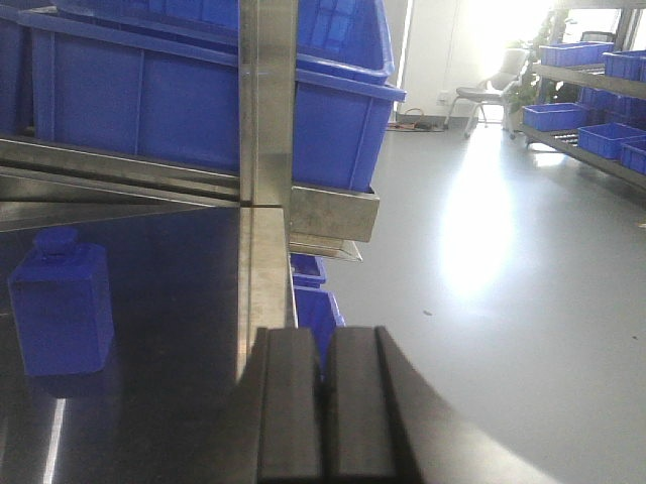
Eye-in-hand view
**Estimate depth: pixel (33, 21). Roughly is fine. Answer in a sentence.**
The distance from the camera to pixel (33, 21) comes out to 55 cm.

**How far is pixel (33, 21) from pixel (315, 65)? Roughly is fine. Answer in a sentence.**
From pixel (33, 21) to pixel (315, 65) it is 32 cm.

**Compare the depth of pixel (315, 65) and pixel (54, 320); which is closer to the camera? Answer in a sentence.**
Of pixel (315, 65) and pixel (54, 320), the lower depth value goes to pixel (54, 320).

